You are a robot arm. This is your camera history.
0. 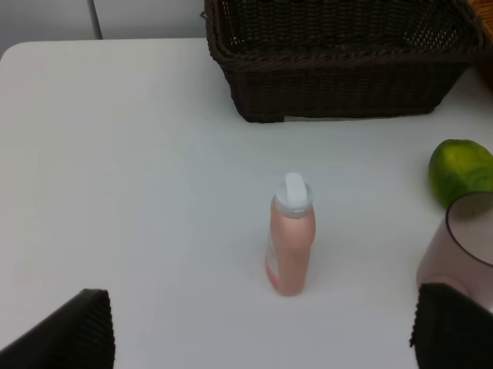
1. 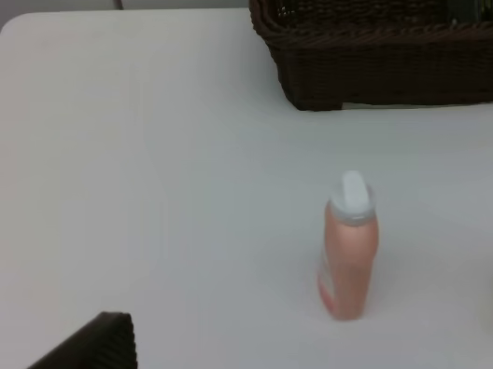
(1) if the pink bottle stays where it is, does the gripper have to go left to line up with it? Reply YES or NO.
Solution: NO
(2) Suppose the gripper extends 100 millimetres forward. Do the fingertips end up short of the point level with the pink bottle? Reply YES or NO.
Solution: YES
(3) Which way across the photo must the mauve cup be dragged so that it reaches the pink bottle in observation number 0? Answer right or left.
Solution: Left
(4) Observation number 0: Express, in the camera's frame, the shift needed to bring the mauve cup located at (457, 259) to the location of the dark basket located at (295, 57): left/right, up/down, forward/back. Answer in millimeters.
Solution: Left: 104 millimetres, up: 176 millimetres, forward: 117 millimetres
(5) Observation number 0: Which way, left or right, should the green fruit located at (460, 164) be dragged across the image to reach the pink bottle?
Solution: Left
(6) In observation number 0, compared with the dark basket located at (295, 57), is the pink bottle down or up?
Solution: Down
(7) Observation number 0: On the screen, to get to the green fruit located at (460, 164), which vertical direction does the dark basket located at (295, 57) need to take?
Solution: Down
